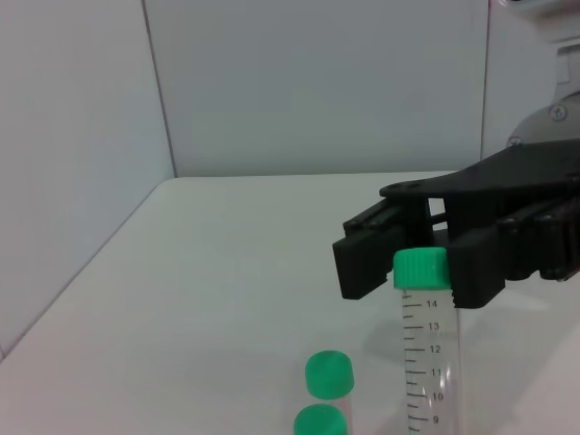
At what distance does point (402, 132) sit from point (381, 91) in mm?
56

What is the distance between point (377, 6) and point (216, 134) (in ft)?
0.80

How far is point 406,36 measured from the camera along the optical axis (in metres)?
0.70

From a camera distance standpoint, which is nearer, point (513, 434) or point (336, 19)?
point (513, 434)

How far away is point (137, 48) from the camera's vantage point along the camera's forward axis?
71.5 cm

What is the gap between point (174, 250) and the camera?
0.62m

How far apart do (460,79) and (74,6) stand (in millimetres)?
410

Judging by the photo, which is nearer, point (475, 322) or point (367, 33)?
point (475, 322)

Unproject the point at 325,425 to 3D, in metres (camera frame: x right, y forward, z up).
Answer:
(0.013, 0.241, -0.079)

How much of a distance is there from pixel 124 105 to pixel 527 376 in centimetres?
48.2

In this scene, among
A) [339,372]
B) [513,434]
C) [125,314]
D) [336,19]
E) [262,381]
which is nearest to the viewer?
[339,372]

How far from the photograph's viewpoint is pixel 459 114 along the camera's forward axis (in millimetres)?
737

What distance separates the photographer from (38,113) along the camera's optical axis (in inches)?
20.80

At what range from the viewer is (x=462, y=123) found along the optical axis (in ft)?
2.43

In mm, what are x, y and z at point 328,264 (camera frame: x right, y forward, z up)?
(35, 574, -43)

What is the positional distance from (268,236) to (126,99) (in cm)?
21.9

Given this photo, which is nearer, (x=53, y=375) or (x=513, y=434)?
(x=513, y=434)

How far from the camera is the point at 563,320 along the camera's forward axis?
1.559ft

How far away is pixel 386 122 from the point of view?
2.468 ft

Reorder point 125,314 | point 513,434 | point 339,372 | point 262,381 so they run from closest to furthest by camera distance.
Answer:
point 339,372 < point 513,434 < point 262,381 < point 125,314

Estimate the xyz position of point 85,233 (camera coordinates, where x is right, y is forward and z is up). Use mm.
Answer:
(-195, 606, -15)

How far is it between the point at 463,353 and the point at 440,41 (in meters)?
0.39

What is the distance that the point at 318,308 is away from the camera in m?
0.51
